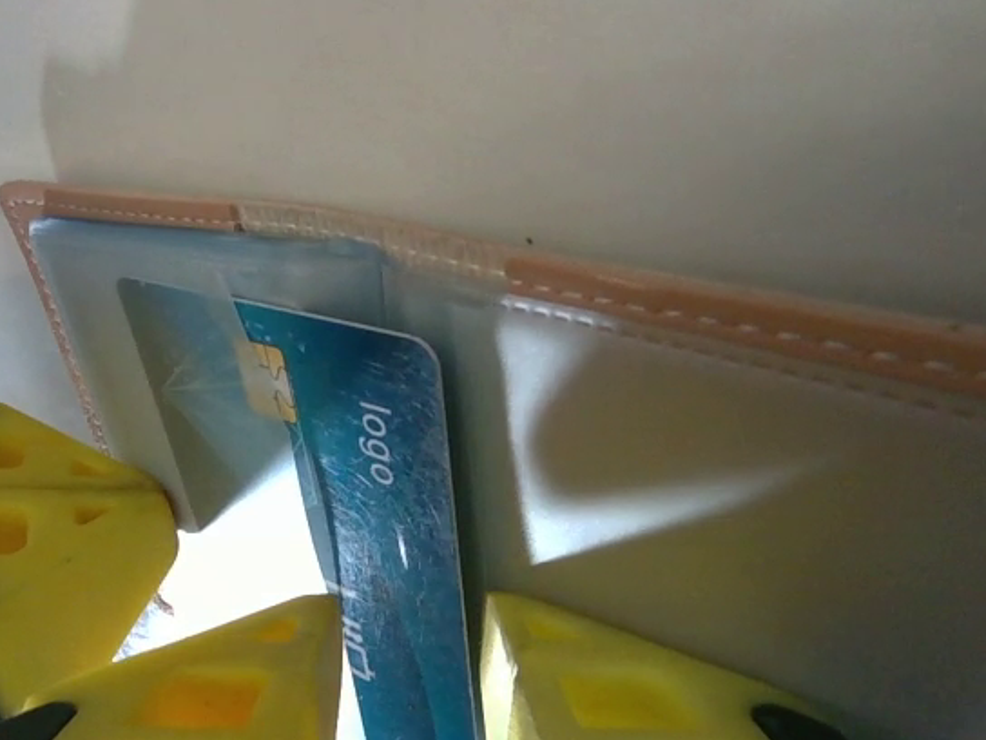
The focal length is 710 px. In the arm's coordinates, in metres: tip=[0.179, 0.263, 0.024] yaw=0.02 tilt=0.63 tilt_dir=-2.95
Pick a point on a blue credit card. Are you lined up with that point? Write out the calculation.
Blue credit card: at (370, 483)
Going straight down, the gripper lands at: (418, 621)
Offset right in the image: about -0.008 m
Offset up in the image: about 0.019 m
Image right, in the arm's axes = (cos(yaw), sin(yaw)) = (cos(0.02), sin(0.02)) = (1.000, 0.020)
Image up, in the arm's axes = (-sin(yaw), cos(yaw)) = (-0.020, 1.000)
Move = offset right * image right + offset up * image up = -0.008 * (1.000, 0.020) + 0.019 * (-0.020, 1.000) = (-0.008, 0.019) m
Goal = tip + move = (0.179, 0.263) + (-0.008, 0.019) = (0.171, 0.282) m
Length of the move = sqrt((-0.008)^2 + 0.019^2) = 0.021 m
Lined up (within 0.02 m)? 0.021 >= 0.02, so no
